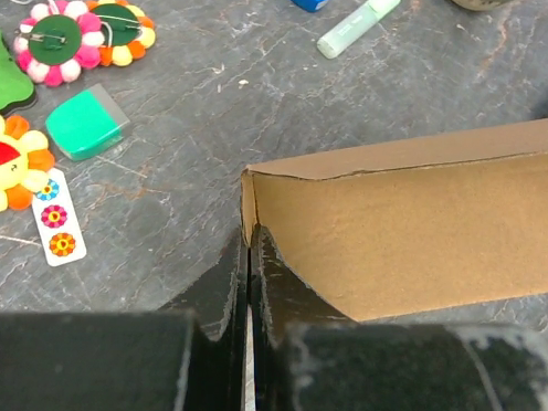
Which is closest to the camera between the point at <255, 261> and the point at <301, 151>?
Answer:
the point at <255, 261>
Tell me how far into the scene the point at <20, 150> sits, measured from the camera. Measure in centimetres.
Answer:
29.4 centimeters
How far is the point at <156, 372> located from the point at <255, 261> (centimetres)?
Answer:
8.1 centimeters
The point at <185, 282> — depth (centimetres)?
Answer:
32.1 centimeters
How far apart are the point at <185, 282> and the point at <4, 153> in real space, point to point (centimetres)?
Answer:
15.5 centimeters
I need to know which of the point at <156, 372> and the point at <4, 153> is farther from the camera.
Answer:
the point at <4, 153>
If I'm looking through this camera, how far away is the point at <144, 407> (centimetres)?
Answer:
3.0 centimeters
